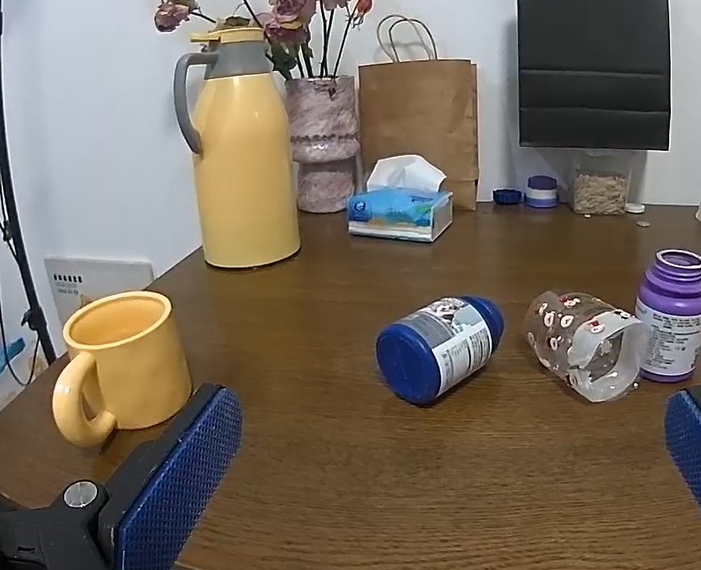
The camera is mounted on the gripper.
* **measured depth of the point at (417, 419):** 14.0 inches
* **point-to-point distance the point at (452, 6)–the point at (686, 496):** 33.2 inches
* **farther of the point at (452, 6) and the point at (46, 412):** The point at (452, 6)
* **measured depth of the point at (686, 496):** 9.4 inches
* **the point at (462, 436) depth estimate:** 13.1 inches
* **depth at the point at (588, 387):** 13.1 inches
